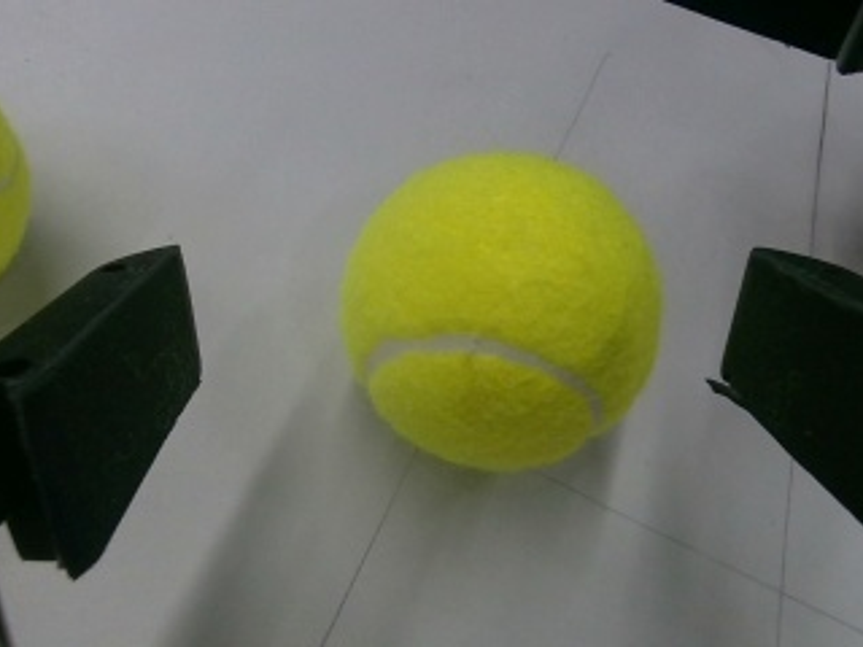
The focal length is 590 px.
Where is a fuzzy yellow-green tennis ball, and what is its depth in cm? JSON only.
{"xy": [500, 297], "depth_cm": 9.6}
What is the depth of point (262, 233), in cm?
17.2
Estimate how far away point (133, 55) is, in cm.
20.5
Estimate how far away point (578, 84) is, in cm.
23.4
